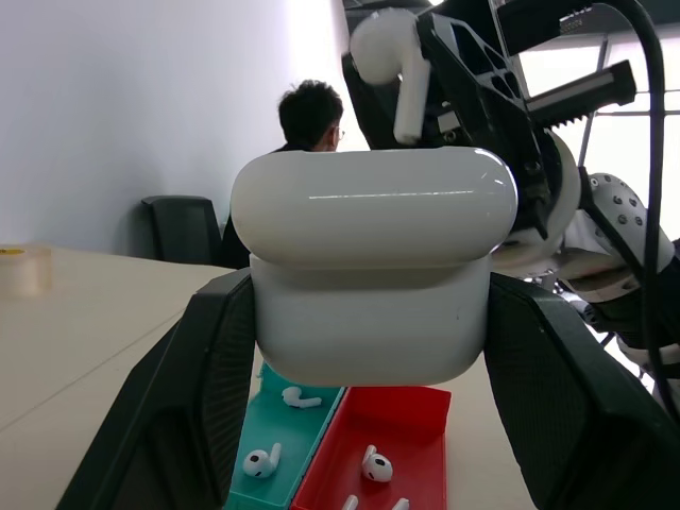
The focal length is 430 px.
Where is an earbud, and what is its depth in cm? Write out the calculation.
Position in the image: (260, 462)
Endpoints: (244, 460), (278, 460)
Span in the image = 278 - 244 = 34 px
True span ~ 2.2 cm
Depth = focal length * true span / span in the image = 430 * 2.2 / 34 = 27.8 cm
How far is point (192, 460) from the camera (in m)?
0.06
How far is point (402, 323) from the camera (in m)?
0.08
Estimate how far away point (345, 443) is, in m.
0.30
